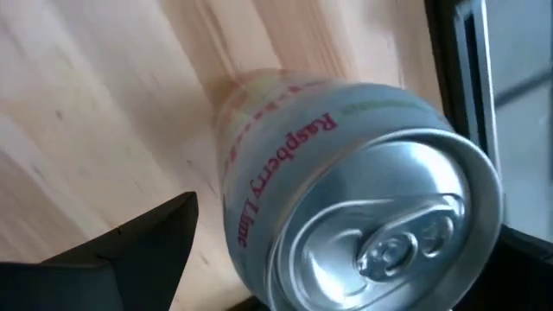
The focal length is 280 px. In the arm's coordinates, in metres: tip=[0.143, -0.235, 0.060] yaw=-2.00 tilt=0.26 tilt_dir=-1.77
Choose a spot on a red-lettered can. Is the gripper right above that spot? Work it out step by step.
Red-lettered can: pixel (359, 188)
Going straight down, the gripper lands at: (309, 202)
Gap right in the image ≈ -0.003 m
Gap up in the image ≈ 0.024 m
Image right, in the arm's axes = (cos(yaw), sin(yaw)) = (cos(-2.00), sin(-2.00)) = (-0.416, -0.909)
Image up, in the arm's axes = (-sin(yaw), cos(yaw)) = (0.909, -0.416)
Move = gap right * image right + gap up * image up = -0.003 * (-0.416, -0.909) + 0.024 * (0.909, -0.416) = (0.023, -0.007) m
Goal = tip + move = (0.143, -0.235) + (0.023, -0.007) = (0.166, -0.242) m
Length of the move = sqrt(0.023^2 + (-0.007)^2) = 0.024 m
Lined up (within 0.02 m)? 0.024 >= 0.02, so no
